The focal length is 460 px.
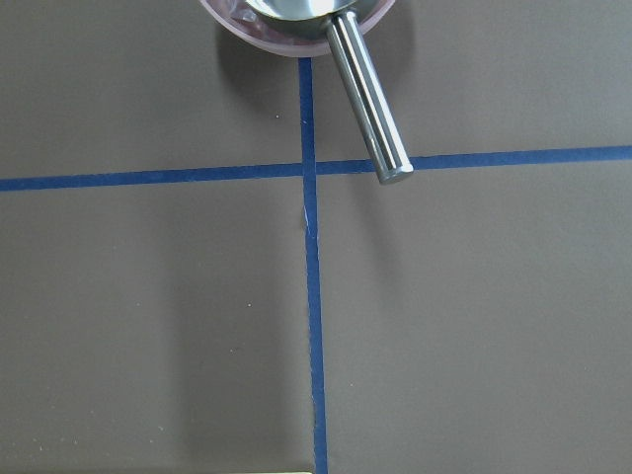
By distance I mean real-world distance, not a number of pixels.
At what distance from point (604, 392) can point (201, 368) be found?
307mm

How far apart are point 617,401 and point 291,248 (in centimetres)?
27.0

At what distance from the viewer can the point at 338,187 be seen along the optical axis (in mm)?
349

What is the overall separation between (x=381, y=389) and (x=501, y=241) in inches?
5.69

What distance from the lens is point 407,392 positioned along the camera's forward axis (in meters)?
0.350

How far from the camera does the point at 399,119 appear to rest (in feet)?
1.129

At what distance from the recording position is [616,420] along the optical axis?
34.0 cm

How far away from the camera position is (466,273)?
34.4 cm

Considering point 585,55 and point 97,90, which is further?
point 97,90

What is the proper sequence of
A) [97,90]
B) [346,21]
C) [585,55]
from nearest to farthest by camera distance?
[346,21] → [585,55] → [97,90]

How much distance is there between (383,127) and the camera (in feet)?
0.775

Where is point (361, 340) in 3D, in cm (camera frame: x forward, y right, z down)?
(35.1, 3.4, 8.1)

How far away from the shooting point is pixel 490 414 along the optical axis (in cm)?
34.6

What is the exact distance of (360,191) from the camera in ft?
1.141

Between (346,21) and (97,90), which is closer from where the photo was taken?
(346,21)

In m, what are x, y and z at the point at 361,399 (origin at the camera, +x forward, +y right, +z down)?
(0.353, 0.035, 0.127)

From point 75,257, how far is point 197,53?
0.188 meters

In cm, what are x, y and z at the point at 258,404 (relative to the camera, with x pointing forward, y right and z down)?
(35.9, -4.6, 13.3)

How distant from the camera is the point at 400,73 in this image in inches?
13.49

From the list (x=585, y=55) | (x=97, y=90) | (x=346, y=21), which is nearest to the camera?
(x=346, y=21)

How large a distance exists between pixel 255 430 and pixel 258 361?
5.4cm

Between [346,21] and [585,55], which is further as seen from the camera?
[585,55]

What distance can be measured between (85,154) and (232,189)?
122 mm
